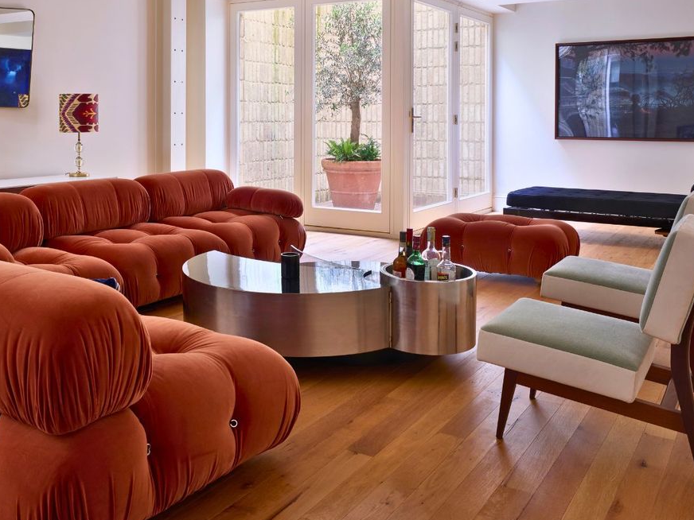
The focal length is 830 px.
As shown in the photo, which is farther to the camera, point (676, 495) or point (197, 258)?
point (197, 258)

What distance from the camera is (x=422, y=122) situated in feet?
26.9

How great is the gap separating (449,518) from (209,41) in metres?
6.52

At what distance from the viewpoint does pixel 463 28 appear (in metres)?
9.01

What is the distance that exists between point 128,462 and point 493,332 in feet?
4.67

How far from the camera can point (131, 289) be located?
4.75 meters

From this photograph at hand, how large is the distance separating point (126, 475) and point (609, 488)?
5.12 ft

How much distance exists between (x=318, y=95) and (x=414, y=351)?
480 cm

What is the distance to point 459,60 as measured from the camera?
29.1ft

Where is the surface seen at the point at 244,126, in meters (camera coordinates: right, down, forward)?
(-1.05, -1.38, 8.43)

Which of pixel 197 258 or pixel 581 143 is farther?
pixel 581 143

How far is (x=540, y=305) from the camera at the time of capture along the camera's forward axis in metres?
3.24

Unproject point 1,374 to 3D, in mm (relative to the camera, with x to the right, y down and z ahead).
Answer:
(-835, 277, 1949)

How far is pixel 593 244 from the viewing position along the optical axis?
7.74m

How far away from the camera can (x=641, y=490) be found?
2722 mm

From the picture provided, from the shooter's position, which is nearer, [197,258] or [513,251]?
[197,258]

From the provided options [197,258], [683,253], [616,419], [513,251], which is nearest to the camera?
[683,253]

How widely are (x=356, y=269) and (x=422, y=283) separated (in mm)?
728

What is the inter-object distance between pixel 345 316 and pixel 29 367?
2.01m

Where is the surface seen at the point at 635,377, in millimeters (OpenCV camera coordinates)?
(921, 376, 2730)

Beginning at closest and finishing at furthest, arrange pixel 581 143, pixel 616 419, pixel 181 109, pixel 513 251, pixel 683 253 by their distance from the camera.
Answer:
pixel 683 253 → pixel 616 419 → pixel 513 251 → pixel 181 109 → pixel 581 143

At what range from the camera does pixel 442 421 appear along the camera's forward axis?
330 centimetres

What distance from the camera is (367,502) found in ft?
8.48
